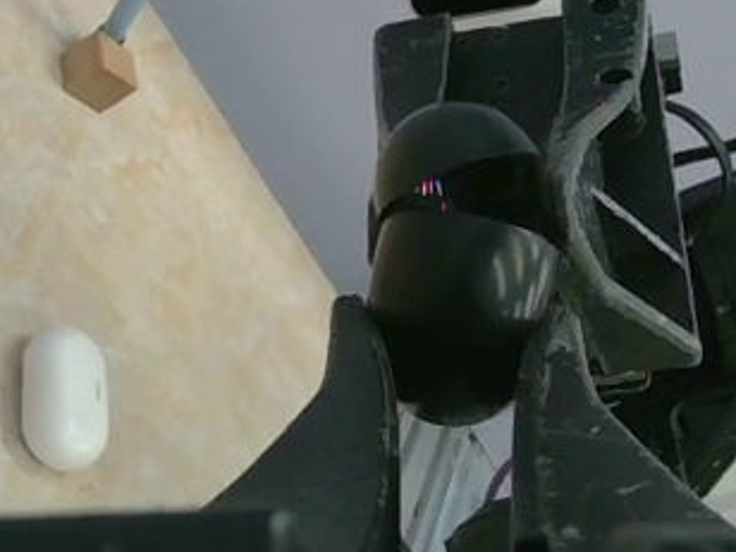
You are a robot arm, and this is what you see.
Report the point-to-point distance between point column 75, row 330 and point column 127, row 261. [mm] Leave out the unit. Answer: 105
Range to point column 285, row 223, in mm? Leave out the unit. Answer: 778
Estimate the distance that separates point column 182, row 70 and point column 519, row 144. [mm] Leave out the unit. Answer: 637
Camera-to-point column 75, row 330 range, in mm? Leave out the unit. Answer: 488
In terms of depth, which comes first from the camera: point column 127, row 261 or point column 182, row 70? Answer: point column 127, row 261
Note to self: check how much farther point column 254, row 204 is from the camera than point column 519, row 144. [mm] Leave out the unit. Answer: 601
